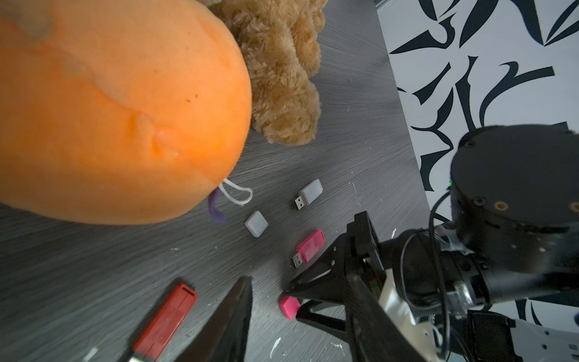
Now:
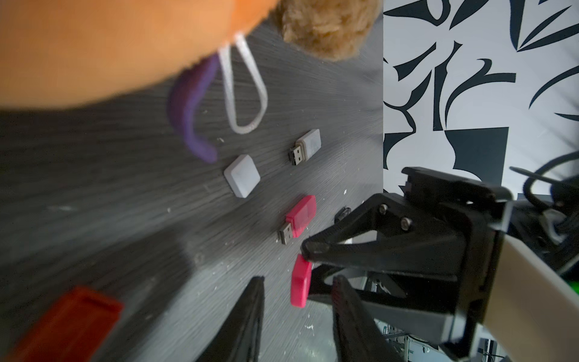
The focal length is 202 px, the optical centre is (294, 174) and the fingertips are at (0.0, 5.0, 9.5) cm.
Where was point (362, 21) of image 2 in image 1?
[305, 126]
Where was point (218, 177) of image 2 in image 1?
[241, 227]
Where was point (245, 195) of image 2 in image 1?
[258, 235]
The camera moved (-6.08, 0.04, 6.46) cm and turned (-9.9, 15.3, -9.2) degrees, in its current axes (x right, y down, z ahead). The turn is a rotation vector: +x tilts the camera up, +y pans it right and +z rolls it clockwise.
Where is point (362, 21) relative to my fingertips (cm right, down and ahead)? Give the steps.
In image 1: (305, 126)
Lens distortion: small
With the camera's turn undone = (305, 126) rotated by (9.9, -15.3, 9.2) degrees = (261, 84)
Disparity in x = 261 - 362 = -101 px
Pixels from centre = 261 - 294 = -33 px
Depth = (focal length * move right - pixels from centre * move ahead) / disparity = (202 * (-6.08) - (-33) * 6.46) / (-101) = (-1228.16 - (-213.18)) / (-101) = -1014.98 / (-101) = 10.0 cm
Right of the camera ~ 3.4 cm
Down from the camera ~ -7.0 cm
From the fingertips = (right, down, depth) - fingertips = (3.4, -7.0, 10.0) - (0.0, 5.0, 9.5) = (3.4, -12.0, 0.5) cm
Between the fingers? no
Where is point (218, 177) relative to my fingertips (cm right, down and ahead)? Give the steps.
In image 1: (241, 227)
Lens distortion: small
With the camera's turn undone = (241, 227) rotated by (9.9, -15.3, 9.2) degrees = (174, 181)
Disparity in x = 174 - 218 = -44 px
Pixels from centre = 174 - 294 = -120 px
Depth = (focal length * move right - pixels from centre * move ahead) / disparity = (202 * (-6.08) - (-120) * 6.46) / (-44) = (-1228.16 - (-775.2)) / (-44) = -452.96 / (-44) = 10.3 cm
Right of the camera = (x - centre x) * depth / focal length = (218 - 294) * 10.3 / 202 = -3.9 cm
Down from the camera = (y - centre y) * depth / focal length = (177 - 174) * 10.3 / 202 = 0.2 cm
From the fingertips = (right, down, depth) - fingertips = (-3.9, 0.2, 10.3) - (0.0, 5.0, 9.5) = (-3.9, -4.8, 0.8) cm
Between the fingers? no
